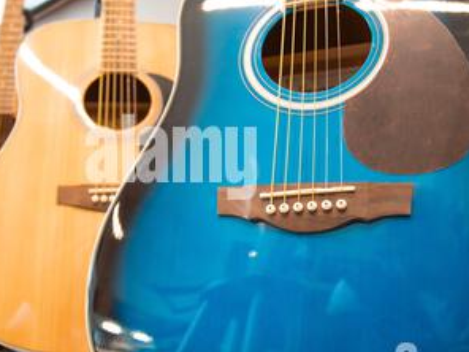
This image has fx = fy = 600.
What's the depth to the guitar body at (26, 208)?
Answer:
88.7 centimetres
